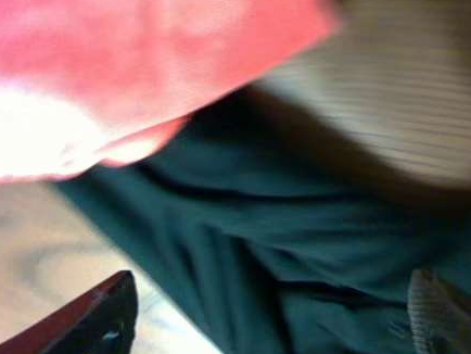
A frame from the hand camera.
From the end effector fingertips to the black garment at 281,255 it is 10.6 cm.
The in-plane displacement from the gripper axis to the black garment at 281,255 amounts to 0.6 cm to the right and 5.6 cm down.
